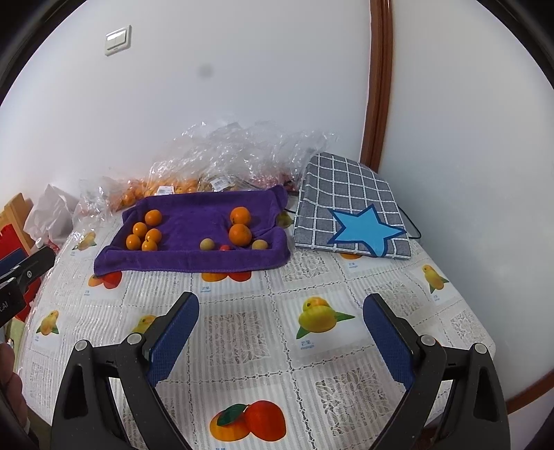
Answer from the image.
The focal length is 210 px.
lens-to-pixel x=395, y=305 distance: 282 millimeters
pixel x=339, y=115 z distance from camera: 589 millimeters
more distant of pixel x=264, y=113 / pixel x=277, y=248: pixel x=264, y=113
